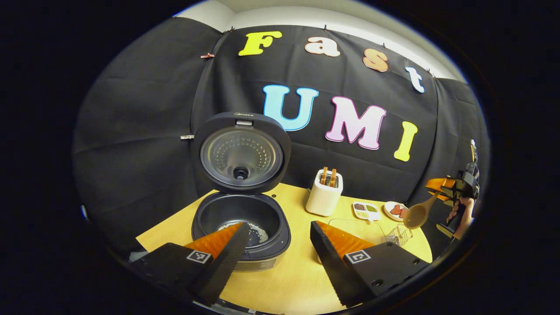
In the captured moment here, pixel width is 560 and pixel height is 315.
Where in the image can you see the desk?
(302, 275)

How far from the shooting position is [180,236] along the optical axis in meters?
0.296

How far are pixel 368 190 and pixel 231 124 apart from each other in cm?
90.8

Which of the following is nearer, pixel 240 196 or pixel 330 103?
pixel 240 196

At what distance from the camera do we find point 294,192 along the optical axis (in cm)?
74.1

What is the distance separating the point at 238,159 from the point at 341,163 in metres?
0.644

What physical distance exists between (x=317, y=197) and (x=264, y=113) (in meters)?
0.602

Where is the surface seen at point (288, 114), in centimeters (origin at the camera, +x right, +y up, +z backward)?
(4.7, 30.2, -77.3)

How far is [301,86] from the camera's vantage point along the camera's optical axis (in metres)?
0.719

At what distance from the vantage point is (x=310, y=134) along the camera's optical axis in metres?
0.779

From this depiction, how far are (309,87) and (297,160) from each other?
508mm

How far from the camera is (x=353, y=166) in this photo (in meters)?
0.768

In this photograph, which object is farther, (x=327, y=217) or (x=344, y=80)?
(x=344, y=80)

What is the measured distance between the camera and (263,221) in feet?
1.245

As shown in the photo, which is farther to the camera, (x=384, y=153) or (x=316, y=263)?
(x=384, y=153)

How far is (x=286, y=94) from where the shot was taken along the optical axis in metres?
0.747

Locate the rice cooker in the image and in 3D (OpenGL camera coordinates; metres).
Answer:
[241,219], at (-0.123, -0.212, -0.392)

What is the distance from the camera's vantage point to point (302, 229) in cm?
47.1

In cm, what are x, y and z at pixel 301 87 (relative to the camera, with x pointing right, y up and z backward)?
(12.6, 49.1, -72.0)

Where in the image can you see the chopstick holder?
(324,194)
